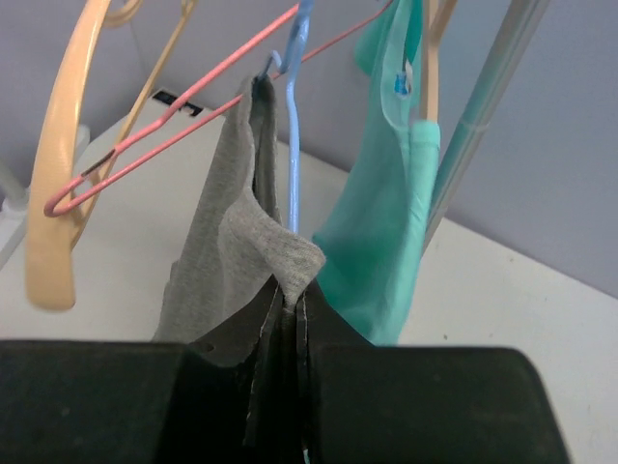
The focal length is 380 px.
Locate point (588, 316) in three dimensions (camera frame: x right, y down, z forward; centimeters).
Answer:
(45.4, 12.8, 60.8)

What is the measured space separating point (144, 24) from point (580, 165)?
755mm

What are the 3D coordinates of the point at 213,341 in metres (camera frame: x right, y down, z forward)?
(-0.020, 0.022, 0.079)

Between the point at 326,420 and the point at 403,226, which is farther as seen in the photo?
the point at 403,226

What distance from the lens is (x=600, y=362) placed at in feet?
1.862

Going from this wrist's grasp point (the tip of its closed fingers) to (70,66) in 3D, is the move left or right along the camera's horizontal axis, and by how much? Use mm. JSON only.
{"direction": "left", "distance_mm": 124}

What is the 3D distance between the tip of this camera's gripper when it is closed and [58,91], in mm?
168

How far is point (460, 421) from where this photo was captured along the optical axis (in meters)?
0.031

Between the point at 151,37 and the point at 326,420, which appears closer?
the point at 326,420

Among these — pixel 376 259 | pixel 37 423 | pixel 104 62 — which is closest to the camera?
pixel 37 423

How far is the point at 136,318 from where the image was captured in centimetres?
53.0

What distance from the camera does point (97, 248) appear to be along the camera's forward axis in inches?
22.88

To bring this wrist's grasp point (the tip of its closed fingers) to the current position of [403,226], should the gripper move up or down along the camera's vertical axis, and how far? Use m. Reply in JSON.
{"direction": "up", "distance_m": 0.023}

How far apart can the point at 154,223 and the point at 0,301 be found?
23.1 cm

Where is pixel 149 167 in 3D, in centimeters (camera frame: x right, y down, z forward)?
(-28.8, -12.6, 67.8)

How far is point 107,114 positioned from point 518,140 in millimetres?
732

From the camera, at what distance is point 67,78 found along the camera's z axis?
0.202 metres

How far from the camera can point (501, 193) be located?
599mm

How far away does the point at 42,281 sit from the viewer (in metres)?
0.210

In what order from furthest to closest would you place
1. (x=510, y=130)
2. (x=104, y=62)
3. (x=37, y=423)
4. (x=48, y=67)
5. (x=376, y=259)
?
1. (x=104, y=62)
2. (x=48, y=67)
3. (x=510, y=130)
4. (x=376, y=259)
5. (x=37, y=423)

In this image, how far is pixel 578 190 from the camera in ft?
1.750

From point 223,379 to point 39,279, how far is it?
221mm

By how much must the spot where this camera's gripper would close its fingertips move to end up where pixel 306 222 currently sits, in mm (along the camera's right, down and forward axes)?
(2, -42, 498)

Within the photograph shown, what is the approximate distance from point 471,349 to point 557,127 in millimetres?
566

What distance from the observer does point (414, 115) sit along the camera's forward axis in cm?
24.5

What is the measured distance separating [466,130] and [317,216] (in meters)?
0.391

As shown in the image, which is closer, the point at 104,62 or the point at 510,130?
the point at 510,130
